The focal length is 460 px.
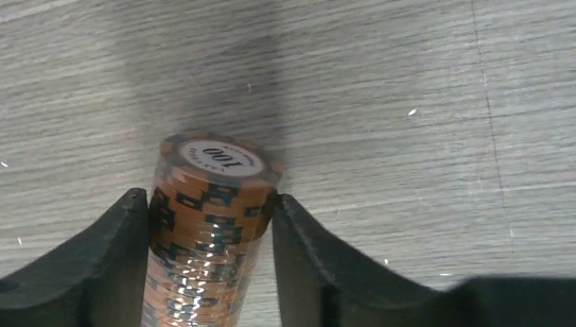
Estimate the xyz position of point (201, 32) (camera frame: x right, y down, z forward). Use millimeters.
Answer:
(-29, -43, 147)

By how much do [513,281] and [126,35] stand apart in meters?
0.141

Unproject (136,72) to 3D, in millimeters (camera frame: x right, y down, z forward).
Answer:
(-53, -31, 153)

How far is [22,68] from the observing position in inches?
6.03

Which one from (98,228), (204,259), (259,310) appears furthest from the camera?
(259,310)

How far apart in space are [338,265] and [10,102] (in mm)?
140

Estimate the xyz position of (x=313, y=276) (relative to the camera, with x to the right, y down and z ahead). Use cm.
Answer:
(0.4, 2.1, 8.9)

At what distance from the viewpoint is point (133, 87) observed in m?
0.155

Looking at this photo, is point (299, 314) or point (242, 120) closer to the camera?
point (299, 314)

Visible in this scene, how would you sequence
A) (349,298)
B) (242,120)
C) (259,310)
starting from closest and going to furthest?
(349,298)
(242,120)
(259,310)

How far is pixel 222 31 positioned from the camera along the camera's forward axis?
14.6 centimetres

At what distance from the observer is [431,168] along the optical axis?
6.42 inches

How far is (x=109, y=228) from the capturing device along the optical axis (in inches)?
4.09

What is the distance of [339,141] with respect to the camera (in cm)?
16.0

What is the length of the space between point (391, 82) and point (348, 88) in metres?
0.014

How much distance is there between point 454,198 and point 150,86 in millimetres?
112

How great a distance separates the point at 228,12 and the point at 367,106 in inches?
2.15

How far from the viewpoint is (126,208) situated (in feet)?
0.397

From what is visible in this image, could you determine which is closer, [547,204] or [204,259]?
[204,259]

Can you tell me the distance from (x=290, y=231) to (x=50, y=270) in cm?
5.7

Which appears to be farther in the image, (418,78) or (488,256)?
(488,256)

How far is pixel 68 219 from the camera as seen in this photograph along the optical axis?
17.8 centimetres

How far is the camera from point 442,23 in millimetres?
144
